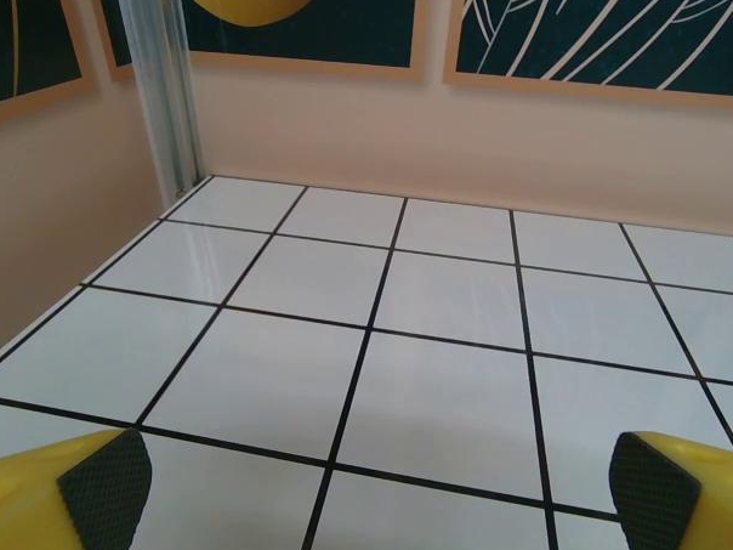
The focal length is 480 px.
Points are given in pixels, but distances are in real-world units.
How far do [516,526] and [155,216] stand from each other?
414 mm

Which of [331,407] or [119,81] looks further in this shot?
[119,81]

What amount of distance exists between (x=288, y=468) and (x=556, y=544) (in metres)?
0.12

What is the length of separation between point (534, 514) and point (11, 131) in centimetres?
38.6

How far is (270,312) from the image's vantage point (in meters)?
0.32

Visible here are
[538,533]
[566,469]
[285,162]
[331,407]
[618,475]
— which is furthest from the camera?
[285,162]

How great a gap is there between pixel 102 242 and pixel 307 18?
0.26 metres

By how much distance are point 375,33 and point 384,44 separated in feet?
0.04

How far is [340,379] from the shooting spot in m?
0.27

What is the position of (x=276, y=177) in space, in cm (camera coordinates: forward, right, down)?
(51.2, -9.6, -10.3)

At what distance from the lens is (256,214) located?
43.2 centimetres

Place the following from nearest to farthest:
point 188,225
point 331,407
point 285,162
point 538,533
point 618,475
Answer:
point 618,475 → point 538,533 → point 331,407 → point 188,225 → point 285,162

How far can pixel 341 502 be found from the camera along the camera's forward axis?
209 millimetres

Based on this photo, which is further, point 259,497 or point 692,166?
point 692,166

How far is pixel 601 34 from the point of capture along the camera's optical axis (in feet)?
1.29

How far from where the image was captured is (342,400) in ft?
0.84

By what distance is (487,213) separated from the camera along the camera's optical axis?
0.45 metres

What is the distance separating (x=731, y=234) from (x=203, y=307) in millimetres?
484

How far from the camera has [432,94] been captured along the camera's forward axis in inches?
17.41

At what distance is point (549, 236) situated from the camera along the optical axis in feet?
1.37

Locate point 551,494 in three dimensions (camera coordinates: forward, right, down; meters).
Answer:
(0.214, 0.084, 0.100)

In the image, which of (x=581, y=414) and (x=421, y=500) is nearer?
(x=421, y=500)

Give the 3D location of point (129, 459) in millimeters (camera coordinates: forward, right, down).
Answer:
(89, -44, 34)
